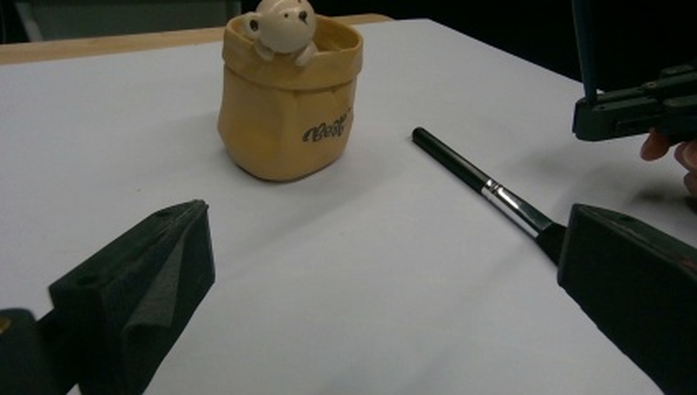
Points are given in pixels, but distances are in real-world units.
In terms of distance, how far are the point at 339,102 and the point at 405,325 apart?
12.5 centimetres

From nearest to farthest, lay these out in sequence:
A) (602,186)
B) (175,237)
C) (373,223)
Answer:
1. (175,237)
2. (373,223)
3. (602,186)

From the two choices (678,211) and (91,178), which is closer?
(91,178)

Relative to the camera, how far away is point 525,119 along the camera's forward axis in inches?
13.78

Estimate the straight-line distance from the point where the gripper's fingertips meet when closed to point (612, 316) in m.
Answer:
0.063

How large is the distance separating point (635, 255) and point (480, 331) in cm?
10.6

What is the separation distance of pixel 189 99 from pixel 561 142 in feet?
1.057

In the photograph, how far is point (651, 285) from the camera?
2.66 inches

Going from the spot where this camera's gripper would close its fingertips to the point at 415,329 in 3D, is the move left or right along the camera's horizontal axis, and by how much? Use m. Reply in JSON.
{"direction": "right", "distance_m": 0.020}

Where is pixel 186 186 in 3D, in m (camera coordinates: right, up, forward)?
(-0.093, 0.007, 0.204)

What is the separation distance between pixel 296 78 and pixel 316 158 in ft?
0.177

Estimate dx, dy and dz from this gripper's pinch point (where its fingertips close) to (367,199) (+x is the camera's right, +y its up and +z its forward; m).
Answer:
(0.002, 0.006, 0.107)

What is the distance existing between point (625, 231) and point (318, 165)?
0.171 metres

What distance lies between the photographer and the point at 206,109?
10.65 inches

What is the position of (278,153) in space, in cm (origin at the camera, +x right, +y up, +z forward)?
(-4.0, 2.5, 20.1)

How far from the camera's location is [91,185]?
19.3cm

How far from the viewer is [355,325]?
0.156 metres

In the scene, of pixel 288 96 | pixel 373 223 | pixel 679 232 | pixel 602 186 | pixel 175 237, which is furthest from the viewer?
pixel 602 186

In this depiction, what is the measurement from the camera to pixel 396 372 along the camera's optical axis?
144 mm

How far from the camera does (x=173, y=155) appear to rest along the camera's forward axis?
0.223 meters

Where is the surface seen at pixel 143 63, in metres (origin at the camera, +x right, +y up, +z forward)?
(-0.179, 0.117, 0.309)

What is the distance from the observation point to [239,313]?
0.151 meters

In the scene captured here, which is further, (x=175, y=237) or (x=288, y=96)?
(x=288, y=96)

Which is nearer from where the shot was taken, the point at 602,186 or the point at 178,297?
the point at 178,297

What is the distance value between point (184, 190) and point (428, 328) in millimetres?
149

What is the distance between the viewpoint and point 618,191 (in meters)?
0.278

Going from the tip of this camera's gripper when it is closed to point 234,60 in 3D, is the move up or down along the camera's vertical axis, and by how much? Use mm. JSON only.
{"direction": "up", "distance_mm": 79}
